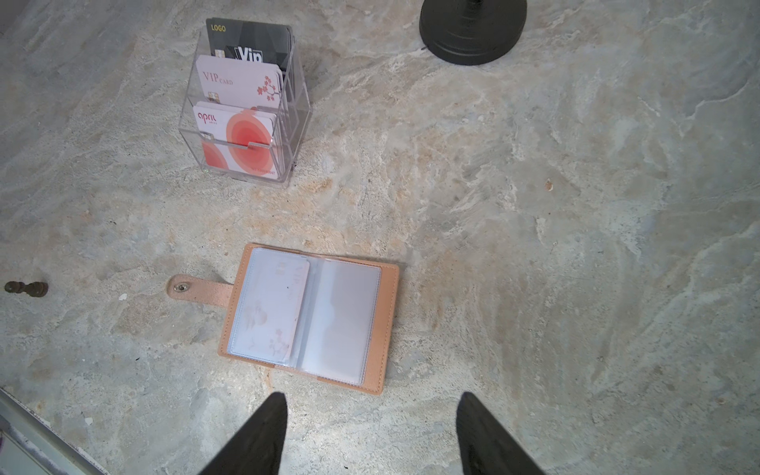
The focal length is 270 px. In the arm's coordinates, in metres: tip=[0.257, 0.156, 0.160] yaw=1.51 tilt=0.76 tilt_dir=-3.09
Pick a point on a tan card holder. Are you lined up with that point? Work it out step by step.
Tan card holder: at (318, 332)
Where the gripper would land if it went straight down: (387, 365)
Gap right in the image ≈ -0.064 m
Gap up in the image ≈ 0.025 m
Image right, in the arm's axes = (cos(yaw), sin(yaw)) = (cos(1.51), sin(1.51)) = (0.061, 0.998)
Image up, in the arm's axes = (-sin(yaw), cos(yaw)) = (-0.998, 0.061)
Move = gap right × image right + gap up × image up = -0.064 × (0.061, 0.998) + 0.025 × (-0.998, 0.061) = (-0.029, -0.062) m
New position = tip + move = (0.257, 0.156) + (-0.029, -0.062) = (0.228, 0.094) m
Distance to move = √((-0.029)² + (-0.062)²) = 0.068 m
Lined up (within 0.02 m)? 0.068 ≥ 0.02, so no
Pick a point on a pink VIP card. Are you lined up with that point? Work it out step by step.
Pink VIP card: at (238, 83)
Where the gripper would land if it went straight down: (387, 365)
Gap right in the image ≈ -0.138 m
Gap up in the image ≈ 0.239 m
Image right, in the arm's axes = (cos(yaw), sin(yaw)) = (cos(1.51), sin(1.51)) = (0.061, 0.998)
Image up, in the arm's axes = (-sin(yaw), cos(yaw)) = (-0.998, 0.061)
Move = gap right × image right + gap up × image up = -0.138 × (0.061, 0.998) + 0.239 × (-0.998, 0.061) = (-0.247, -0.123) m
New position = tip + move = (0.257, 0.156) + (-0.247, -0.123) = (0.010, 0.033) m
Distance to move = √((-0.247)² + (-0.123)²) = 0.276 m
Lined up (within 0.02 m)? 0.276 ≥ 0.02, so no
